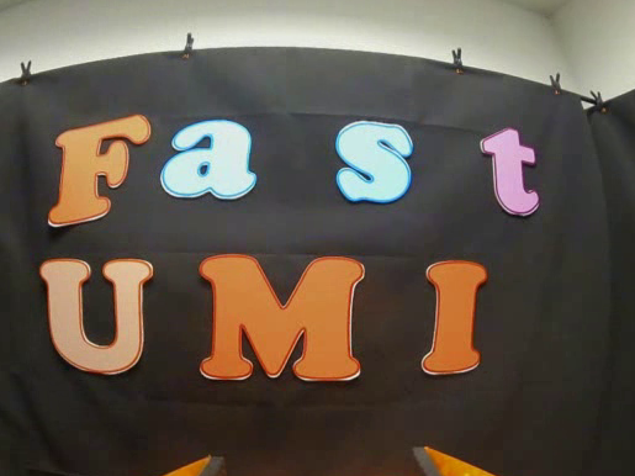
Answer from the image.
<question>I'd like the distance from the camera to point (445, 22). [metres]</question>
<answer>~1.407 m</answer>
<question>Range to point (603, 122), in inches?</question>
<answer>~46.9 in</answer>
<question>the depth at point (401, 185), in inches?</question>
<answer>~41.8 in</answer>
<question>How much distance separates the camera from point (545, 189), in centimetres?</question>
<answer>~111.5 cm</answer>
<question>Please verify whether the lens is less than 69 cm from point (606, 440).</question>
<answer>no</answer>
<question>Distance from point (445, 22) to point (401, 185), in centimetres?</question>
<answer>~100.2 cm</answer>
